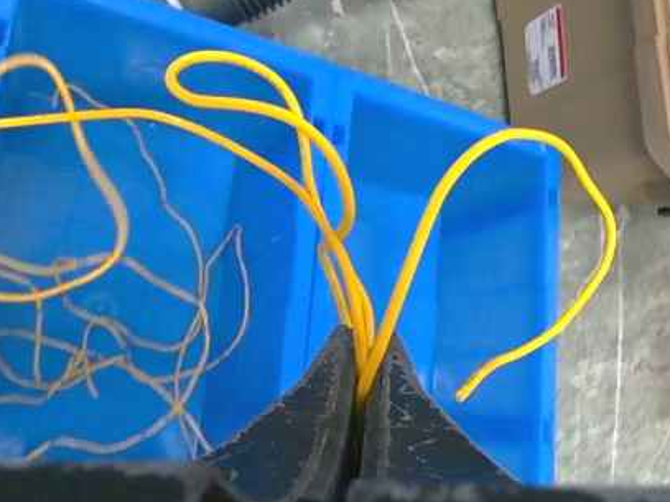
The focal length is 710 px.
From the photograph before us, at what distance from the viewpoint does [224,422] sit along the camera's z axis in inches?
14.74

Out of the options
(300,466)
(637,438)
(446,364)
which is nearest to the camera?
(300,466)

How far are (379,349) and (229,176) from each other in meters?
0.324

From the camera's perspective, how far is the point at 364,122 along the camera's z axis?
1.280 ft

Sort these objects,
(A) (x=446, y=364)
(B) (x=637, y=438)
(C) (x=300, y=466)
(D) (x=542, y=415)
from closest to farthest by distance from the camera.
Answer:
(C) (x=300, y=466) → (D) (x=542, y=415) → (A) (x=446, y=364) → (B) (x=637, y=438)

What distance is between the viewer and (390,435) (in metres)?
0.089

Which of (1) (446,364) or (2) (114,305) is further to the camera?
(1) (446,364)

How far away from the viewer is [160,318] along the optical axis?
408 millimetres

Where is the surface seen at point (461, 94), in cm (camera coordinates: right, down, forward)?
(9.7, -11.9, 53.6)

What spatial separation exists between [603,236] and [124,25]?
1.348 ft

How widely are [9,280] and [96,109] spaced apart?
0.100m

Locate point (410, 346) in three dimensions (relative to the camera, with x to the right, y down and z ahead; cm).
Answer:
(5.2, 6.4, 47.7)

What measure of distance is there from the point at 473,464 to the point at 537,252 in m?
0.343

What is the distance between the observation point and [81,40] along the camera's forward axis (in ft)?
1.096

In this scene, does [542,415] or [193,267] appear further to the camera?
[193,267]

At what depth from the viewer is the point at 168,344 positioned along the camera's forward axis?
0.405 metres

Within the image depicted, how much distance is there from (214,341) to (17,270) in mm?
108

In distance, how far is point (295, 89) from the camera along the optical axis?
357 millimetres

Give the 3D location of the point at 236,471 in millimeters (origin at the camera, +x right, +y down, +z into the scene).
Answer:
(-11, 24, 78)

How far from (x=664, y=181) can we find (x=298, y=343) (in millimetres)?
276

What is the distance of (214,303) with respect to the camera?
1.375ft

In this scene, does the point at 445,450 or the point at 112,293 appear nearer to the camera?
the point at 445,450

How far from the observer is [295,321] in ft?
1.074
